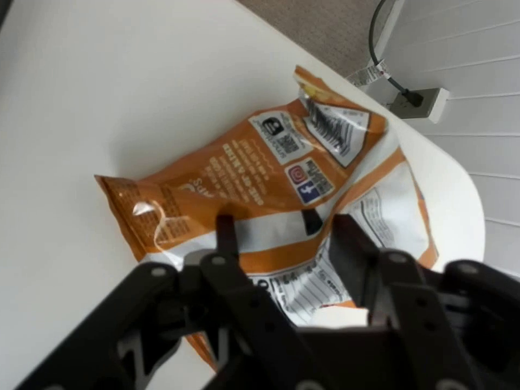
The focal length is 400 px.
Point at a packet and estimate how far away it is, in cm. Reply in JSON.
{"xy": [214, 181], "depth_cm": 18.1}
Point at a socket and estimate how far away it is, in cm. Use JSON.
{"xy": [417, 105], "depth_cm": 93.7}
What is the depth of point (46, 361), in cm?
8.6
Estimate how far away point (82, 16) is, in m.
0.167
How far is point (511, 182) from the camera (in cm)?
73.3
